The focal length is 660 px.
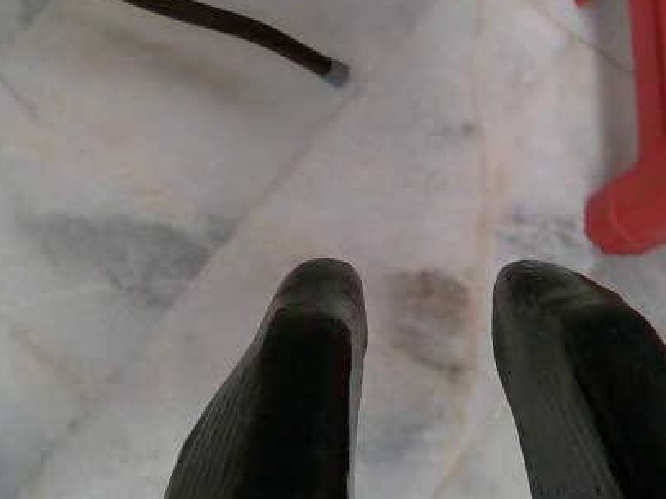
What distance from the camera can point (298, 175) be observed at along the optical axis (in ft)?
2.341

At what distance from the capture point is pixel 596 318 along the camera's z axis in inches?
2.86

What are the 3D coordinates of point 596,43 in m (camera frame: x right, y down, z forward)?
(0.308, -0.241, 0.765)

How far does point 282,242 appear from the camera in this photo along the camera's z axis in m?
0.698

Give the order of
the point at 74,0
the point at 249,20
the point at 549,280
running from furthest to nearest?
the point at 74,0 > the point at 249,20 > the point at 549,280

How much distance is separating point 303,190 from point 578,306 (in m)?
0.641

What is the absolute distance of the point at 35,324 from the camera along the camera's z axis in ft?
2.181

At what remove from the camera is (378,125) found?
0.730 metres

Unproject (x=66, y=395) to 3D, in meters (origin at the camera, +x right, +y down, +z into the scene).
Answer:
(-0.263, 0.144, 0.654)

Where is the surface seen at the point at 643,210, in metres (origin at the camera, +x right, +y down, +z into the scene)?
(0.299, -0.038, 0.634)

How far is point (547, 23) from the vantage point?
766 mm

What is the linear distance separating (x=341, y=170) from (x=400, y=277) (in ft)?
0.431

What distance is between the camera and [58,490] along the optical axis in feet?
2.090

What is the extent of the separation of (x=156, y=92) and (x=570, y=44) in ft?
1.563

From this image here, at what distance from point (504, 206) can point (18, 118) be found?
21.10 inches

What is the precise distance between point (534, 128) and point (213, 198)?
36.5 cm

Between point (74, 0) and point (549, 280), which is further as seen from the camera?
point (74, 0)

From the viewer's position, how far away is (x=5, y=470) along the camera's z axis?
0.638m

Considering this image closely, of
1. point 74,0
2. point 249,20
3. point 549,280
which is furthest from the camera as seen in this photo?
point 74,0

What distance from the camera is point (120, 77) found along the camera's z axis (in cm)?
72.4

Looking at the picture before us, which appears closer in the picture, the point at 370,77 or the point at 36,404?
the point at 36,404

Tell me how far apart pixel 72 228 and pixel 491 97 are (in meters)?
0.478
